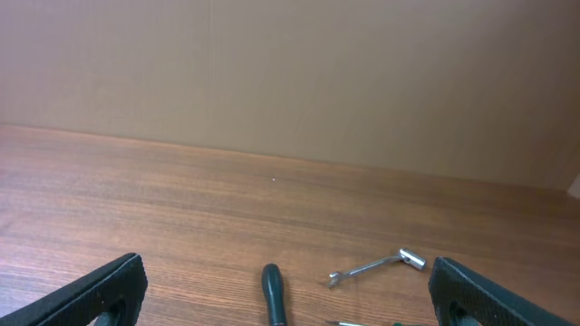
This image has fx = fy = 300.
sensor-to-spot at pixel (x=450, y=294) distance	3 inches.
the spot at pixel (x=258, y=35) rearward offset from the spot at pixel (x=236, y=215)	4 inches.
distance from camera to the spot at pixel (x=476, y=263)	15 inches.
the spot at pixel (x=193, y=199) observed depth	18 inches.
